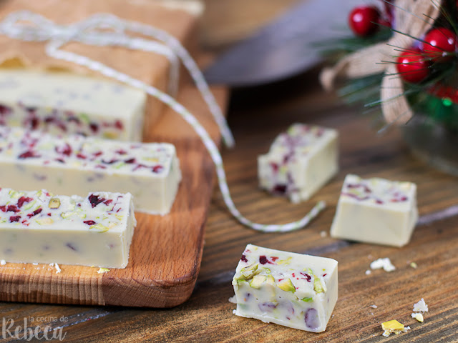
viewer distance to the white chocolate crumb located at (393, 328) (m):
0.294
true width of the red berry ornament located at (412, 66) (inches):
0.5
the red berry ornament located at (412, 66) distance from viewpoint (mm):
329
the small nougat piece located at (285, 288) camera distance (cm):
28.8
